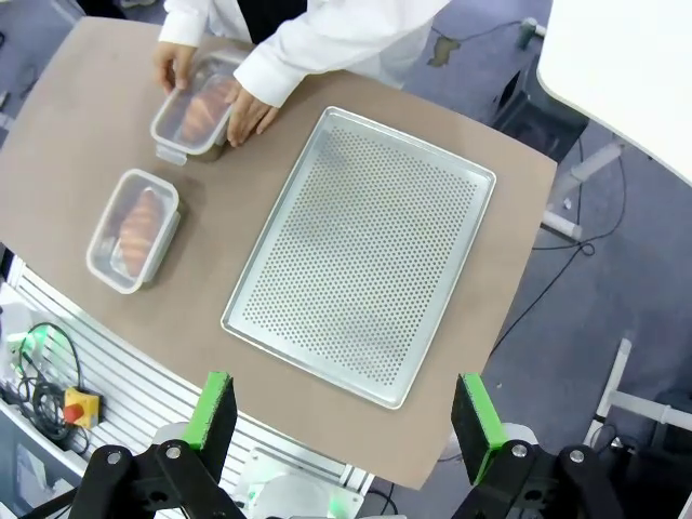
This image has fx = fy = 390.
Would a 20 cm slot accommodate the perforated silver metal tray widthwise?
(A) Yes
(B) No

(B)

